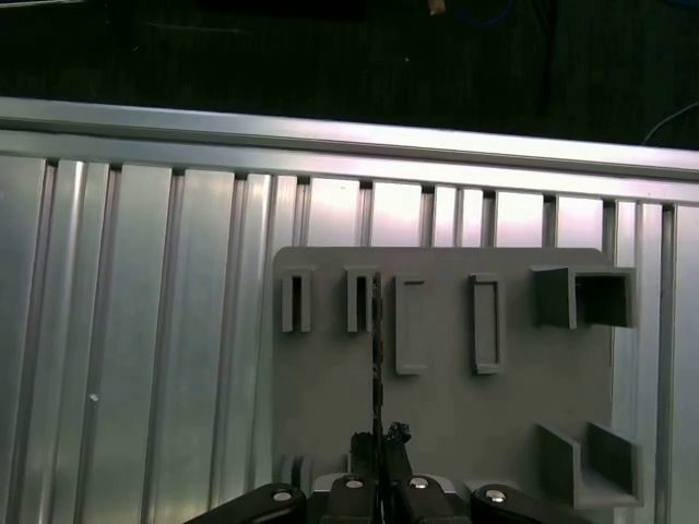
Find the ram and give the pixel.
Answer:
(376,349)

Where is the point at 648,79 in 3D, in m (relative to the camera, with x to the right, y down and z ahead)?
(0.807, -0.508, 1.150)

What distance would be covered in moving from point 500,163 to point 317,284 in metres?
0.143

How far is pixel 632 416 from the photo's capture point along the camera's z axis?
27.1 cm

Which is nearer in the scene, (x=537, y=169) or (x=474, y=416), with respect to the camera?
(x=474, y=416)

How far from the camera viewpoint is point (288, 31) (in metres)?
1.105

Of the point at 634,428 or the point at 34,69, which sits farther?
the point at 34,69

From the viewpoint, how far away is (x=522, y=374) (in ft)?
0.861

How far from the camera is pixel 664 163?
0.279 m

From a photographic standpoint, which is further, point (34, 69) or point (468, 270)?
point (34, 69)

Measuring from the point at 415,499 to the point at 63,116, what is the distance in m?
0.295

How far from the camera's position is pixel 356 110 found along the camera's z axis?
3.593ft

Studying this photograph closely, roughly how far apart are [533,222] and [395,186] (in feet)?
0.298

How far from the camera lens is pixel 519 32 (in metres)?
1.136

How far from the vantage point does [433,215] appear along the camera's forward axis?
275mm

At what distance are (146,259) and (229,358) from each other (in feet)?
0.262

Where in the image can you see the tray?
[448,415]

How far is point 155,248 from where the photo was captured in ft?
0.874

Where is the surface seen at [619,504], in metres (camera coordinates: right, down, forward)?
(0.142, 0.124, 0.223)
